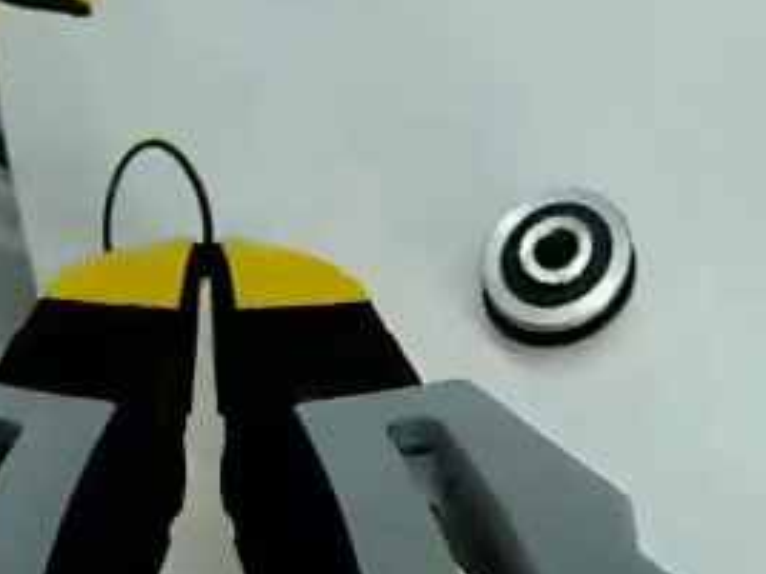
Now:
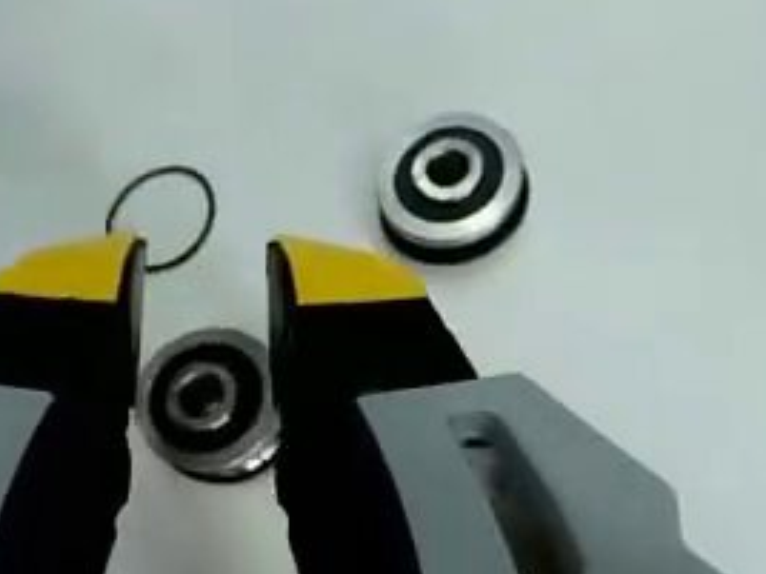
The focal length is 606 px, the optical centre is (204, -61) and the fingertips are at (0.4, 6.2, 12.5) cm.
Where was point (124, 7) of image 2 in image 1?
[197, 69]
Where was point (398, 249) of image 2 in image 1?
[504, 334]
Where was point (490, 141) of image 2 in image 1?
[597, 216]
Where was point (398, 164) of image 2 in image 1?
[504, 245]
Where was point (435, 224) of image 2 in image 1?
[545, 309]
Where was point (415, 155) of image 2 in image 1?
[522, 235]
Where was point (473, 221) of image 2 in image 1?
[582, 303]
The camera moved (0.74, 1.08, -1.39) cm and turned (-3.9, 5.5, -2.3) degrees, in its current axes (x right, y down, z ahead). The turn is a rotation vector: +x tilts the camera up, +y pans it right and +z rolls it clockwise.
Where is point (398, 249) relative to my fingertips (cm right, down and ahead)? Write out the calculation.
In image 1: (504, 334)
Lens distortion: too large to triangulate
Depth ≈ 14.9 cm
Right of the camera ≈ 5.5 cm
Down from the camera ≈ 8.8 cm
Offset = (right, down, depth) - fingertips = (5.5, 8.8, 14.9) - (0.4, 6.2, 12.5) = (5.1, 2.6, 2.4) cm
Would closing now pinch that exact spot? no
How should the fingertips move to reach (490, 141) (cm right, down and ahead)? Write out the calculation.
In image 1: (597, 216)
Lens distortion: too large to triangulate
Depth ≈ 14.7 cm
Right of the camera ≈ 7.8 cm
Down from the camera ≈ 5.6 cm
Offset = (right, down, depth) - fingertips = (7.8, 5.6, 14.7) - (0.4, 6.2, 12.5) = (7.4, -0.6, 2.2) cm
Would closing now pinch that exact spot? no
